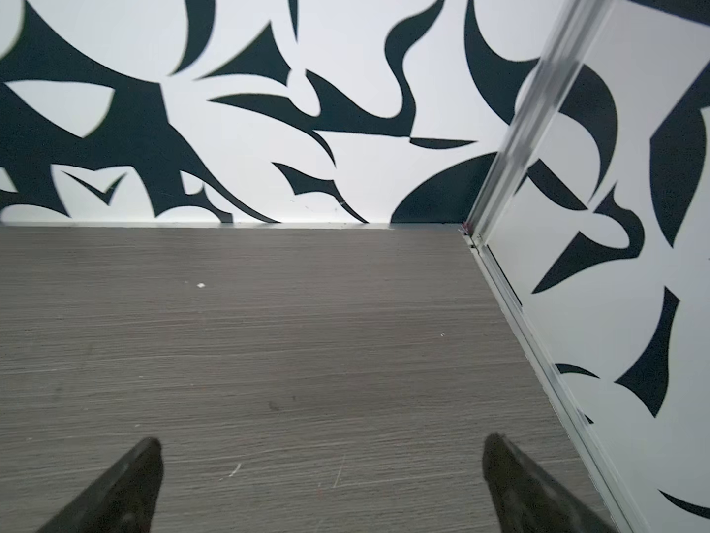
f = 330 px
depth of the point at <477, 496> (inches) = 12
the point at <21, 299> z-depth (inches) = 14
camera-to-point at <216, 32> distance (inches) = 15
